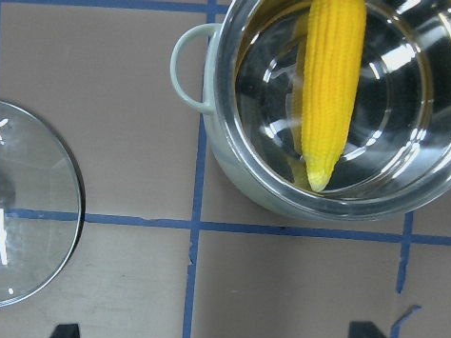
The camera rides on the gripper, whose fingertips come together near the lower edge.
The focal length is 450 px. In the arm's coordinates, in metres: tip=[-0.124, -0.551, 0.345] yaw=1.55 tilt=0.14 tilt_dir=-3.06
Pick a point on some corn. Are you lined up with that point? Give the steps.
Corn: at (337, 21)
Spot straight below the gripper: (203, 240)
Gap right in the picture ≈ 0.121 m
Gap up in the picture ≈ 0.205 m
Picture right, in the arm's axes = (cos(yaw), sin(yaw)) = (cos(1.55), sin(1.55)) = (0.021, 1.000)
Picture up, in the arm's axes = (-sin(yaw), cos(yaw)) = (-1.000, 0.021)
Move = gap right · picture right + gap up · picture up = 0.121 · (0.021, 1.000) + 0.205 · (-1.000, 0.021) = (-0.202, 0.125) m
New position = tip + move = (-0.124, -0.551) + (-0.202, 0.125) = (-0.326, -0.426) m
Length of the move = √((-0.202)² + 0.125²) = 0.238 m
Lined up (within 0.02 m)? 0.238 ≥ 0.02, so no
